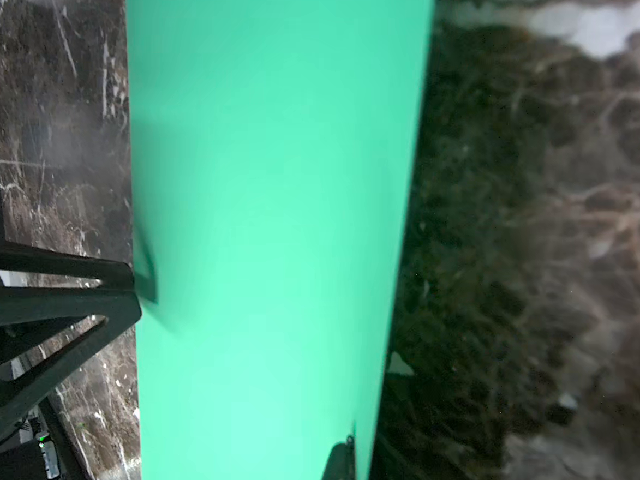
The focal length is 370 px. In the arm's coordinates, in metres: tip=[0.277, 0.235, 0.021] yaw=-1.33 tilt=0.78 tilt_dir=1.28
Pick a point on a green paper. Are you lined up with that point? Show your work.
Green paper: at (282, 7)
Going straight down, the gripper lands at: (373, 439)
Error right in the image ≈ -0.026 m
Error up in the image ≈ 0.111 m
Image right, in the arm's axes = (cos(yaw), sin(yaw)) = (cos(-1.33), sin(-1.33)) = (0.238, -0.971)
Image up, in the arm's axes = (-sin(yaw), cos(yaw)) = (0.971, 0.238)
Move = error right × image right + error up × image up = -0.026 × (0.238, -0.971) + 0.111 × (0.971, 0.238) = (0.102, 0.052) m
New position = tip + move = (0.277, 0.235) + (0.102, 0.052) = (0.379, 0.287) m
Distance to move = √(0.102² + 0.052²) = 0.114 m
Lined up (within 0.02 m)? 0.114 ≥ 0.02, so no
